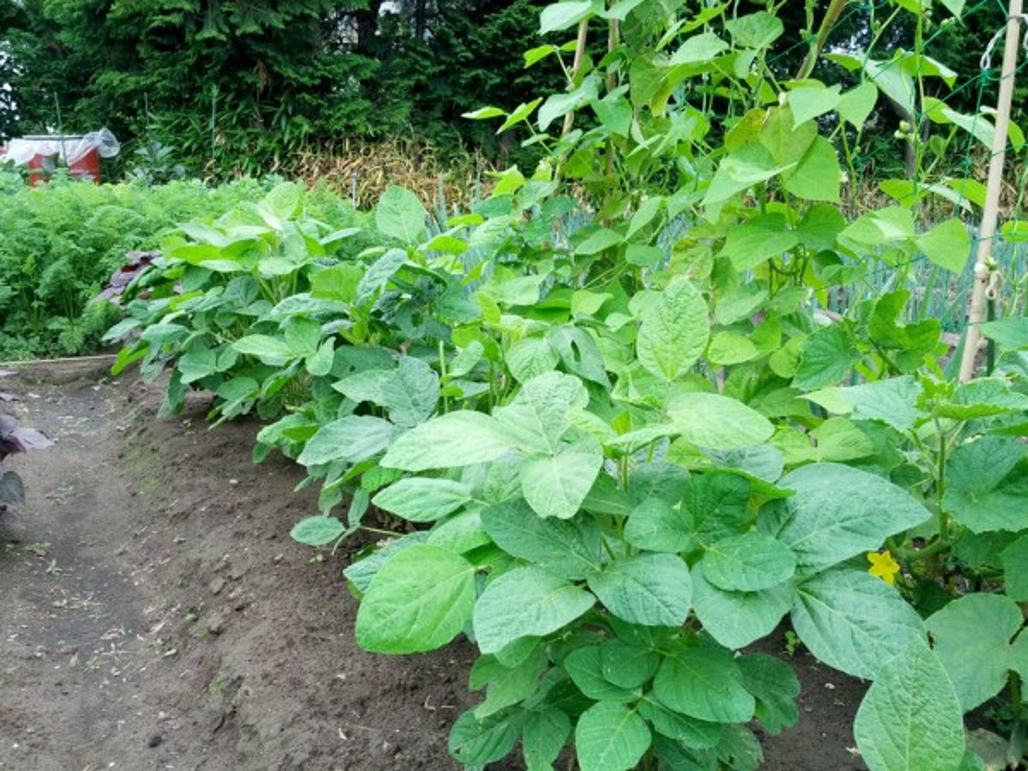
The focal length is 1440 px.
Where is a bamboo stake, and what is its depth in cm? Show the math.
Pixel: (578, 67)
Opposite edges: (562, 136), (586, 16)
Apparent span = sqrt((586 - 562)^2 + (136 - 16)^2) = 122 px
Actual span: about 32.0 cm
Distance from the camera = focal length * actual span / apparent span = 1440 * 32.0 / 122 = 377.7 cm
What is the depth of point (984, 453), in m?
2.364
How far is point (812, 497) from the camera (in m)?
2.273
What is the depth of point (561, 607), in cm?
214.7
